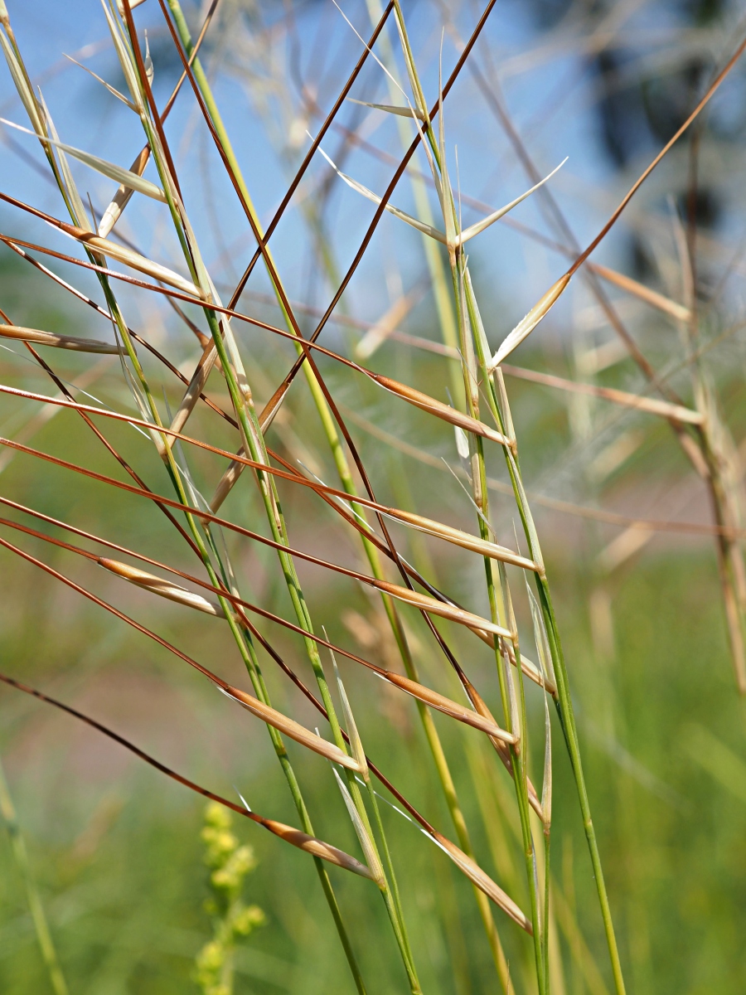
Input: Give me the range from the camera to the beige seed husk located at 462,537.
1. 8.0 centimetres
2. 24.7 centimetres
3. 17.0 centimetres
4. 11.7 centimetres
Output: 1.
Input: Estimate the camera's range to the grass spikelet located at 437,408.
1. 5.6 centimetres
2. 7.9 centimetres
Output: 2.
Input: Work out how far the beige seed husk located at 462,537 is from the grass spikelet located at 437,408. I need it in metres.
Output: 0.011 metres
